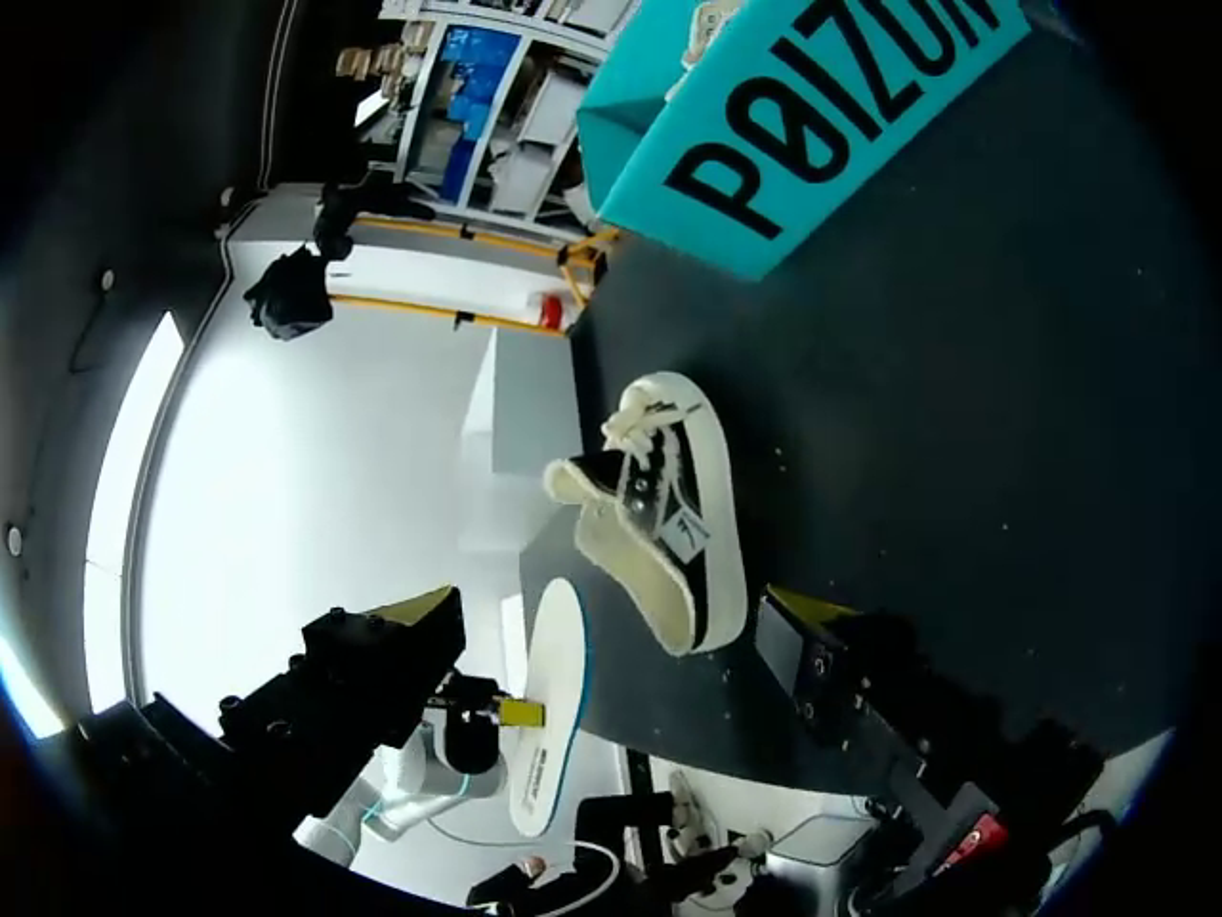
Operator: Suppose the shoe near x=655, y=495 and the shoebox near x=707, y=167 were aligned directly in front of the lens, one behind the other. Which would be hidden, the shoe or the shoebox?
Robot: the shoe
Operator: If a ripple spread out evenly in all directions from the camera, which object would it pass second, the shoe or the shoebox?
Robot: the shoe
